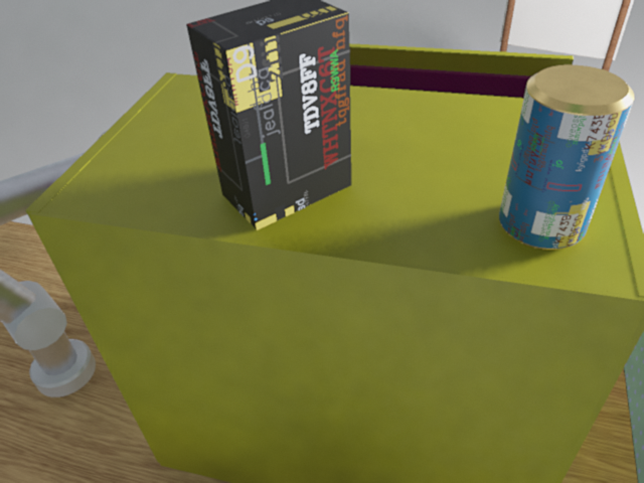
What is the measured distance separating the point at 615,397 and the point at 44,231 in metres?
0.83

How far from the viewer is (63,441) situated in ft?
2.76

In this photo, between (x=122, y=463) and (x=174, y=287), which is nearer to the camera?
(x=174, y=287)

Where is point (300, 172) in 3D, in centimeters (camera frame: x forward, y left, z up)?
(44.8, 1.8, 5.6)

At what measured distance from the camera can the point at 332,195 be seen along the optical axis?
0.48m

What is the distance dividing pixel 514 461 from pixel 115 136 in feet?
1.75

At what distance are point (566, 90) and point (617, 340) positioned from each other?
0.19 m

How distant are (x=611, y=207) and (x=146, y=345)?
46.8 centimetres

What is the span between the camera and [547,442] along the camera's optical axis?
0.52m

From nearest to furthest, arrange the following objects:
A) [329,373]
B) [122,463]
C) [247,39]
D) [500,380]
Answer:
[247,39] < [500,380] < [329,373] < [122,463]

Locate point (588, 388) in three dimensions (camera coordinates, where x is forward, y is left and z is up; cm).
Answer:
(45.5, -22.1, -12.2)

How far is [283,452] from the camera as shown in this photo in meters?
0.68

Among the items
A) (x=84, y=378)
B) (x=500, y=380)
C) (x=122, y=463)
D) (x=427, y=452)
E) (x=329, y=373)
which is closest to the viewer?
(x=500, y=380)

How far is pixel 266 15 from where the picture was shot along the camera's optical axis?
15.52 inches

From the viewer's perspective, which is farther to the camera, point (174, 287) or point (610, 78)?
point (174, 287)

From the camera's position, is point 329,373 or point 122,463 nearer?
point 329,373

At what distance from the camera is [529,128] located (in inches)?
14.60

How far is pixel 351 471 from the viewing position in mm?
663

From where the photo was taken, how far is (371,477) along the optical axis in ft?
2.17

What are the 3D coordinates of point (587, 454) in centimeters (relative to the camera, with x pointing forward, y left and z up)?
(78.6, -37.9, -30.4)

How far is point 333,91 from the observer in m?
0.42

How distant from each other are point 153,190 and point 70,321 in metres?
0.63

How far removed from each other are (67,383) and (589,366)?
776mm
